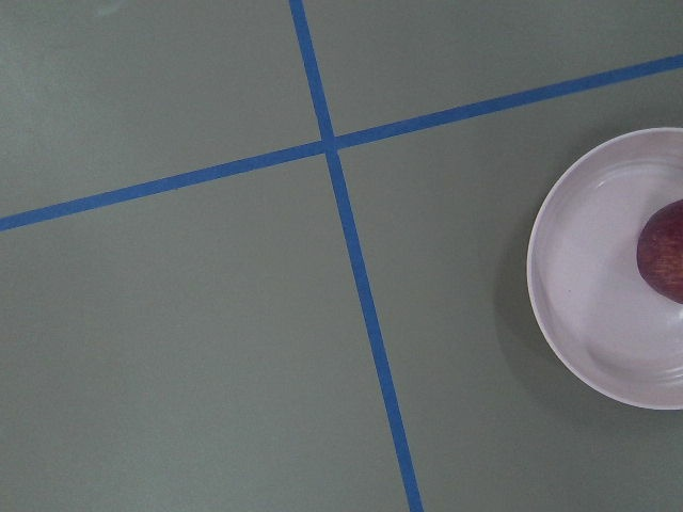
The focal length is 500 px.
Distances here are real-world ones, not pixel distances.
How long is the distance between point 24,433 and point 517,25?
49.0 centimetres

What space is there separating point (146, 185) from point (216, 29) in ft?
0.43

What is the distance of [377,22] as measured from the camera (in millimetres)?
376

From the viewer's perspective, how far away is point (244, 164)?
378 mm

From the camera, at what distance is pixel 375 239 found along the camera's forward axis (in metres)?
0.38

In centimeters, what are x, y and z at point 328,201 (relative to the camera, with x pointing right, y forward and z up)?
(-1.0, 37.7, 4.3)

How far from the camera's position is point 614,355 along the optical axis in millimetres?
366

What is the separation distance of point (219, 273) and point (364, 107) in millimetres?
168

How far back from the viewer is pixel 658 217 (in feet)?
1.10

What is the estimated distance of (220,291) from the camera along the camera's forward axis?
0.38 metres

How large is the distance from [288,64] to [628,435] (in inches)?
15.02

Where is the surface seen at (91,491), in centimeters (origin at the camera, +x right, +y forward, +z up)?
(-19.2, 37.9, -17.9)

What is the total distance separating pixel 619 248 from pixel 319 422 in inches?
10.20

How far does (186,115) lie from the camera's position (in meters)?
0.38

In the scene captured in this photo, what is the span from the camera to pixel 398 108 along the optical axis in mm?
376

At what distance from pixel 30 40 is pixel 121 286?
0.20m

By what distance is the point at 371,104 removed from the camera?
377 millimetres

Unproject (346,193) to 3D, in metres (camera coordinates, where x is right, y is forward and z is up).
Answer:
(0.004, 0.377, 0.049)
